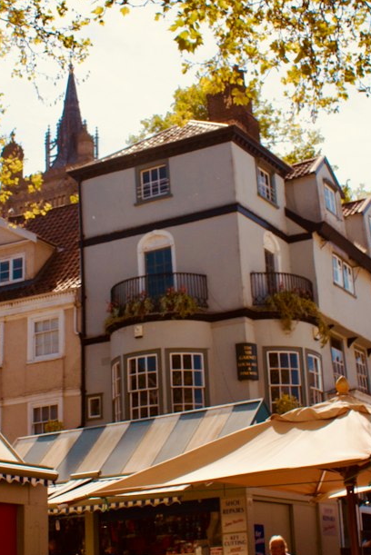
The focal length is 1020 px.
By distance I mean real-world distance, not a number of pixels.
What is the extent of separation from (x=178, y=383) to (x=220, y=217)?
4920 millimetres

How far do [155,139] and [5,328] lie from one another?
7792mm

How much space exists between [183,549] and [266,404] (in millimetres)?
9220

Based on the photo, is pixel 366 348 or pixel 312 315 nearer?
pixel 312 315

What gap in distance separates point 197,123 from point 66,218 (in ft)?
25.7

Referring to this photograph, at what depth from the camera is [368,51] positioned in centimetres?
1468

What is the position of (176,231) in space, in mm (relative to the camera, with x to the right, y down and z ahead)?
(-267, -1378, 30196)

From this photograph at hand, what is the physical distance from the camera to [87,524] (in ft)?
65.7

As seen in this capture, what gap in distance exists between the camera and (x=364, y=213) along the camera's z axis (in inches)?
1561

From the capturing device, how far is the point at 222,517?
60.4 feet

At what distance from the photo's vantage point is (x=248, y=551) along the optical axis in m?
18.0

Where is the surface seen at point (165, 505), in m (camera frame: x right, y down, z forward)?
(-0.37, 4.22, 19.05)

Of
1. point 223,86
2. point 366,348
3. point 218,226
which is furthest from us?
point 366,348

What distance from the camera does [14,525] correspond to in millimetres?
16168

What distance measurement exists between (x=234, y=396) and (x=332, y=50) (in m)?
15.9

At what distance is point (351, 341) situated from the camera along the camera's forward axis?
34746mm

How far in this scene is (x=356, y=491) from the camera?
9459mm

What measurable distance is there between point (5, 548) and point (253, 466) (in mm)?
8923

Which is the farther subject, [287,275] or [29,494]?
[287,275]

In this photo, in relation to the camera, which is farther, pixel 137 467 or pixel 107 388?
pixel 107 388

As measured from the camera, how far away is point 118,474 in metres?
20.5

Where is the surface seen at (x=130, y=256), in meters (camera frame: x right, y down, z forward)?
(-1.68, -0.64, 30.91)

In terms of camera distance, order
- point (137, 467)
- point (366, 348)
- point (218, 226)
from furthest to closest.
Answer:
1. point (366, 348)
2. point (218, 226)
3. point (137, 467)
